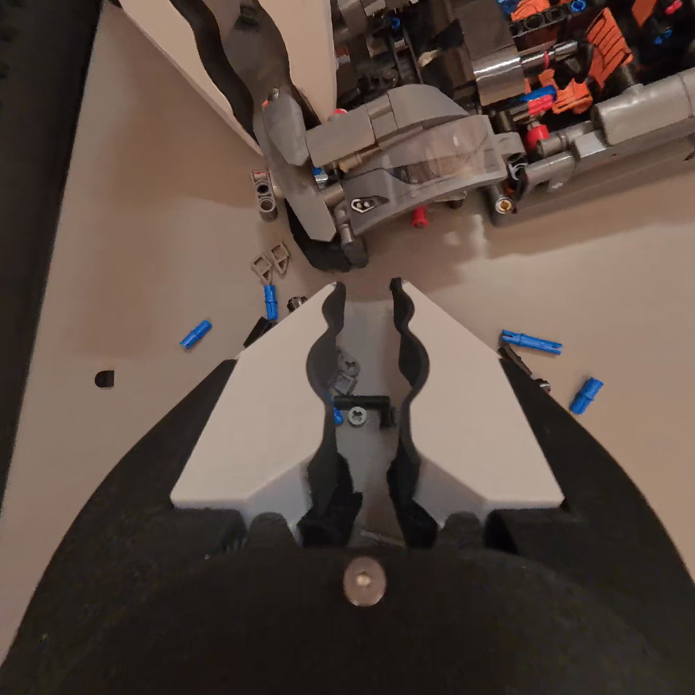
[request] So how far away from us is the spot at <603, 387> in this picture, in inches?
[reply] Looks like 6 inches.
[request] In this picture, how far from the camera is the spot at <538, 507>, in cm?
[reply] About 6 centimeters from the camera.
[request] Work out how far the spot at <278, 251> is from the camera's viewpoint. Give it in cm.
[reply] Its depth is about 18 centimeters.
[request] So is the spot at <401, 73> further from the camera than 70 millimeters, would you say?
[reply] yes
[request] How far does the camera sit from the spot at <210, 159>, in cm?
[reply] Its depth is about 19 centimeters.
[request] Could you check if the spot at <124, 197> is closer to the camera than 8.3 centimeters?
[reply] no
